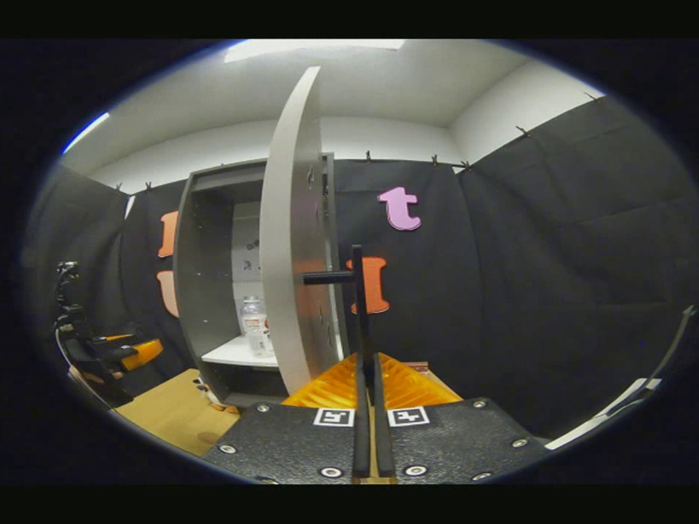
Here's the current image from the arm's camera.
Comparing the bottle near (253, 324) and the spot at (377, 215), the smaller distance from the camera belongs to the bottle near (253, 324).
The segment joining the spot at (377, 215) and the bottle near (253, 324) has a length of 91.1 cm.
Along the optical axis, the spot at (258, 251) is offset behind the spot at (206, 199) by 9.2 cm.
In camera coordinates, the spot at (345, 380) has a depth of 10.2 cm.
